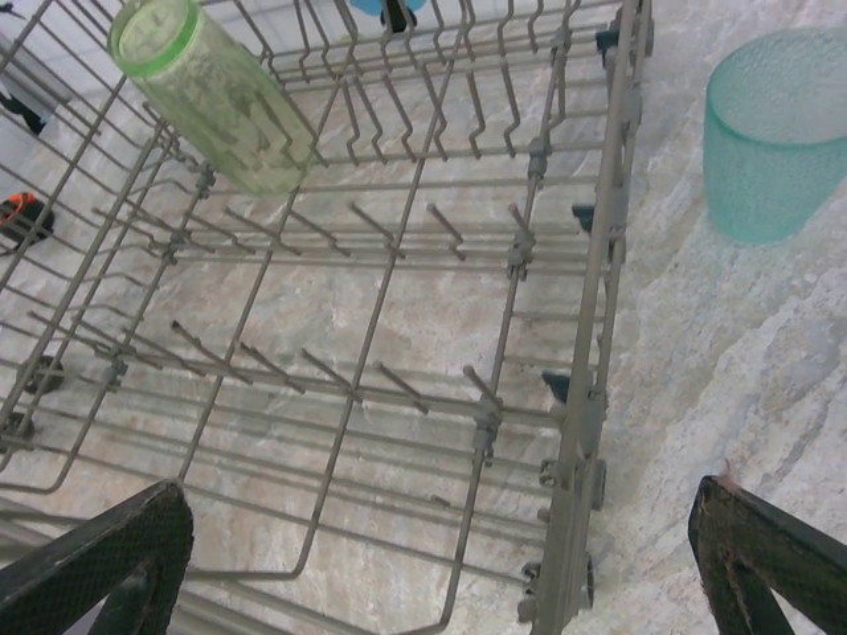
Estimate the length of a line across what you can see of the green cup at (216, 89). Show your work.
Physical size ≈ 7.1 cm
Edges: (177, 130), (251, 54)
Size in the image = sqrt((251 - 177)^2 + (130 - 54)^2) = 106 px
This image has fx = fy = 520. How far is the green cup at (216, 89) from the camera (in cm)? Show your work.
Depth = focal length * physical size / size in the image = 520 * 7.1 / 106 = 34.8 cm
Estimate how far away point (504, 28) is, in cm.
48.1
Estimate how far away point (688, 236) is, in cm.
33.1
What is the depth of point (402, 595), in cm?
29.3
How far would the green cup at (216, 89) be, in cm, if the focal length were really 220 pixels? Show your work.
Depth = focal length * physical size / size in the image = 220 * 7.1 / 106 = 14.7 cm
